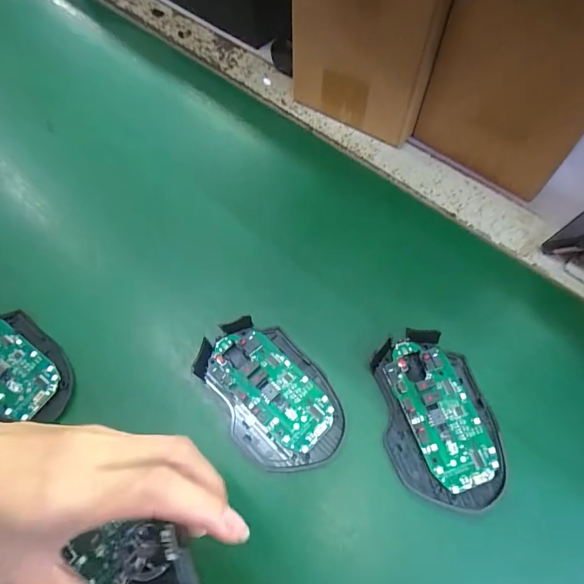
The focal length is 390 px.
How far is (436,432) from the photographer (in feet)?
0.854

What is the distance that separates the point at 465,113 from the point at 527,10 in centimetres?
8.6

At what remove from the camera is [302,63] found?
49.2cm

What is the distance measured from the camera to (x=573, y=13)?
0.831ft

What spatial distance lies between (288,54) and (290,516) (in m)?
0.456

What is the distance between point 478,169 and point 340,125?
0.142 meters

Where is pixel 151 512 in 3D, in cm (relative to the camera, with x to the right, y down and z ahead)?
(-5.8, 9.2, 16.4)

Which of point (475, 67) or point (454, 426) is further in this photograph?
point (475, 67)

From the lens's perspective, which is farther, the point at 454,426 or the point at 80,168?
the point at 80,168

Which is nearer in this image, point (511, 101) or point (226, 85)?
point (511, 101)

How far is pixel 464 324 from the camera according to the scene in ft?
1.155

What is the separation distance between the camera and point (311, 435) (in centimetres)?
26.1

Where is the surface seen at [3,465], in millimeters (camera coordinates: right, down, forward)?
(-129, 77, 175)

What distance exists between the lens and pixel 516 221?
34.5 cm

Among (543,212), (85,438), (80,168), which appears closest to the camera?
(85,438)

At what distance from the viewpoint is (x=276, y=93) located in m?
0.435

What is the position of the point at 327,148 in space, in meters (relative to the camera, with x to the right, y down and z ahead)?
(0.037, -0.148, 0.406)

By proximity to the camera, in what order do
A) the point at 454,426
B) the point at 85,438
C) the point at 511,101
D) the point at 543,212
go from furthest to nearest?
1. the point at 543,212
2. the point at 511,101
3. the point at 454,426
4. the point at 85,438

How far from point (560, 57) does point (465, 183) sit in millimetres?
113

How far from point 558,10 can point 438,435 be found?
0.947ft

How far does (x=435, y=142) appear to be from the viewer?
0.382 meters

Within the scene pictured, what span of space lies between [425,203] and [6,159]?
1.001 m

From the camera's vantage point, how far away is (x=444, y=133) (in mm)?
371
